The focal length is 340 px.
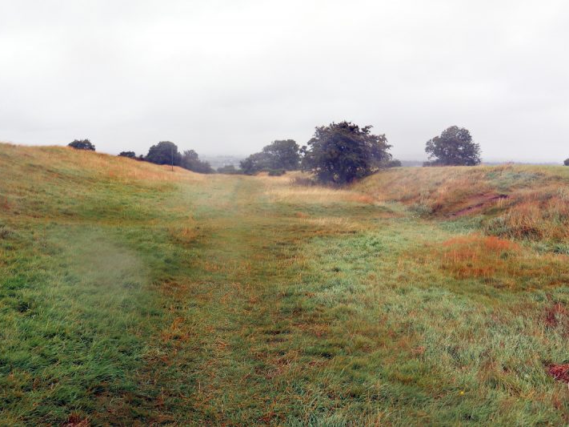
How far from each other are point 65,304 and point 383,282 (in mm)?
7391

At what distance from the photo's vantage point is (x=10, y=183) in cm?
1572

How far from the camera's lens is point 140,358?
4868 millimetres

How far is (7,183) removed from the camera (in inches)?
607

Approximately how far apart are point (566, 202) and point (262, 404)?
56.8ft

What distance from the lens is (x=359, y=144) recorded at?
42.0 meters

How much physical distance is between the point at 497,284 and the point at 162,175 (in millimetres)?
33079

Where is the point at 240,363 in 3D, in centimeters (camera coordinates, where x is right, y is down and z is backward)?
(-69, 228, -505)

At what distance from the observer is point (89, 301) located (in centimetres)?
613

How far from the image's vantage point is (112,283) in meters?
7.23

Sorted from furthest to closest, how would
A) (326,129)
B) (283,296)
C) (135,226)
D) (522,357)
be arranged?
1. (326,129)
2. (135,226)
3. (283,296)
4. (522,357)

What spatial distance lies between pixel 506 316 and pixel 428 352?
2.46 meters

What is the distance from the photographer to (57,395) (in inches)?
146

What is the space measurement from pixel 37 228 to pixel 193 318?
25.1 ft

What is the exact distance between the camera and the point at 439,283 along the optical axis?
9.14 m

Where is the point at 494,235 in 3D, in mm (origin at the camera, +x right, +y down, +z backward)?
(8475, 892, -15145)

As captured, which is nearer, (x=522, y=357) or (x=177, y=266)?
(x=522, y=357)

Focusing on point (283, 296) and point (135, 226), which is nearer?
point (283, 296)

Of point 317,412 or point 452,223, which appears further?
point 452,223

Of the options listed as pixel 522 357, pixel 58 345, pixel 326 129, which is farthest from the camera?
pixel 326 129

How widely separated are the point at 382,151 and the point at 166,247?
38.5 metres

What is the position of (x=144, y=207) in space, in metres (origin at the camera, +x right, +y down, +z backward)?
(-8.08, -0.36, -18.29)

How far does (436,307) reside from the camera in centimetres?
758
